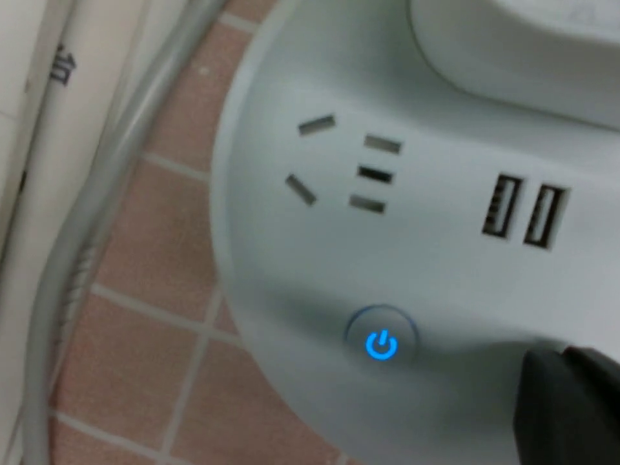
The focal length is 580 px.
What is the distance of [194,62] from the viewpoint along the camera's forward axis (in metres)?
0.148

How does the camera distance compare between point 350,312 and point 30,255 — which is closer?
point 350,312

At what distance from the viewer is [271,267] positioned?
0.128 m

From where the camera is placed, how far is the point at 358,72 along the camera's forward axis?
0.400 feet

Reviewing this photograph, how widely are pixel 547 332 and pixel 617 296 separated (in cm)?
1.6

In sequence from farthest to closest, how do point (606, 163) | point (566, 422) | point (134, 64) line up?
point (134, 64), point (606, 163), point (566, 422)

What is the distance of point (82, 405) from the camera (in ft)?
0.543

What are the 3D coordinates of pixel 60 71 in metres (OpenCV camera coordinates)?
(-0.058, -0.038, 0.140)

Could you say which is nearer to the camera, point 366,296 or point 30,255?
point 366,296

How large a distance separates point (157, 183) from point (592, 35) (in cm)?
11.2

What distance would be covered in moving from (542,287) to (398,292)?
30 mm

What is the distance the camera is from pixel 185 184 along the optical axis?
15.4cm

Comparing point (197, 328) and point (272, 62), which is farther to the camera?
point (197, 328)

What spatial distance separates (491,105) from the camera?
0.119 metres

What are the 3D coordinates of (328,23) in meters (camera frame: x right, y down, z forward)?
(0.004, -0.044, 0.123)

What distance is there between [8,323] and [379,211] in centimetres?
10.3

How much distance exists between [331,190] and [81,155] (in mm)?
67

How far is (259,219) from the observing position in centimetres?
12.8

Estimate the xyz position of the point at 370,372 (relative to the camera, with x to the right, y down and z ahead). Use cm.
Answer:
(1.3, 3.1, 12.9)

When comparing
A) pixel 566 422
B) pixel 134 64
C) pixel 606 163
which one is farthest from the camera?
pixel 134 64

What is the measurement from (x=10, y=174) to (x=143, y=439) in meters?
0.079

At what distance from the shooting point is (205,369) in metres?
0.160

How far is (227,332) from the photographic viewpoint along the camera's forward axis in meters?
0.158
